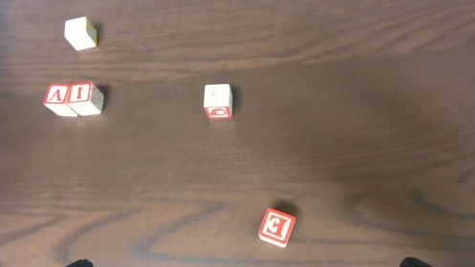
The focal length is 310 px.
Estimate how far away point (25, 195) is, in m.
0.383
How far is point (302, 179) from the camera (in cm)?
35.6
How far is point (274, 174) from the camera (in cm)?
36.1
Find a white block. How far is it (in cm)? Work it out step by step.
Position in the image: (80, 32)
Edge pixels: (65, 36), (95, 30)
Apparent span = √((95 − 65)² + (36 − 30)²) = 31 px
True span ≈ 4.1 cm
Distance from the camera = focal length × true span ÷ apparent span = 310 × 4.1 ÷ 31 = 41.0 cm
